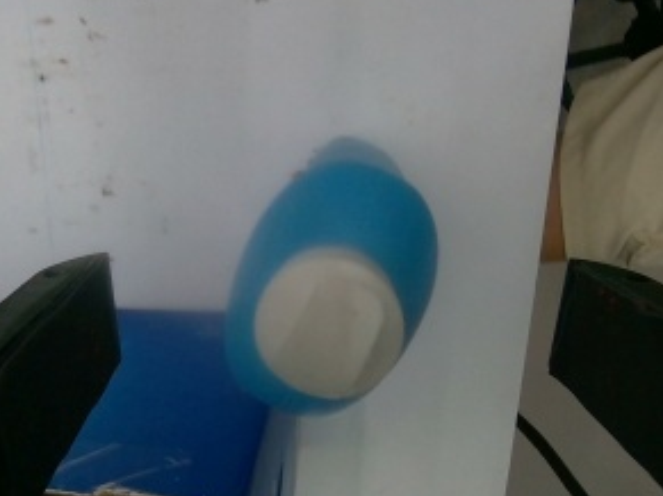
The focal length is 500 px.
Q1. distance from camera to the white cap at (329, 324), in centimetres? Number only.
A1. 11

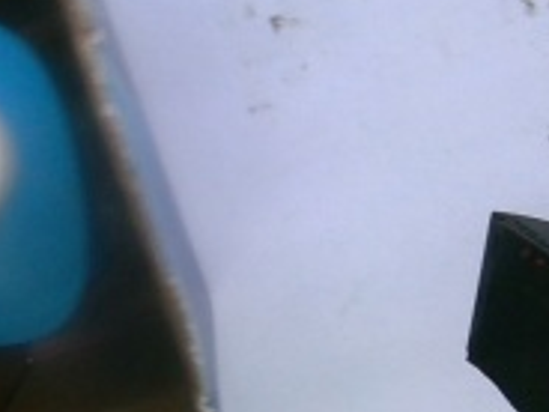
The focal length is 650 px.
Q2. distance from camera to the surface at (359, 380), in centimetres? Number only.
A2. 33

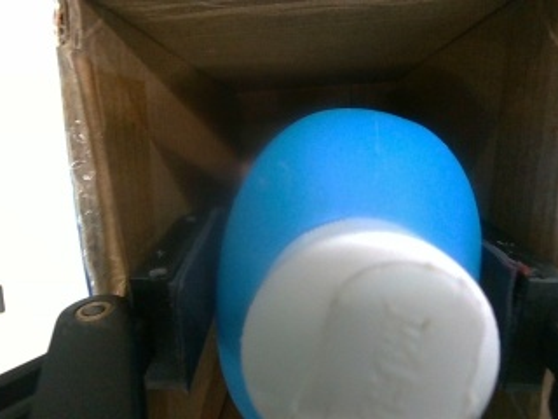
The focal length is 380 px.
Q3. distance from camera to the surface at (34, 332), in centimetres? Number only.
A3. 29

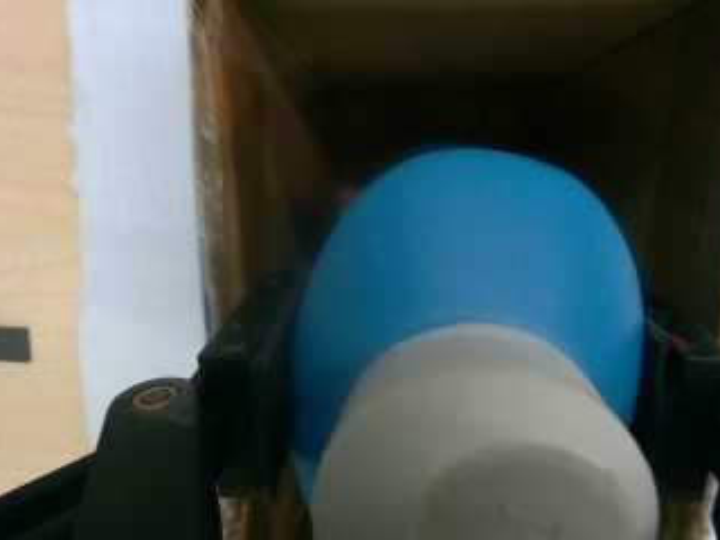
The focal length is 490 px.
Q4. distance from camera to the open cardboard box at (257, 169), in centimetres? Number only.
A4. 11

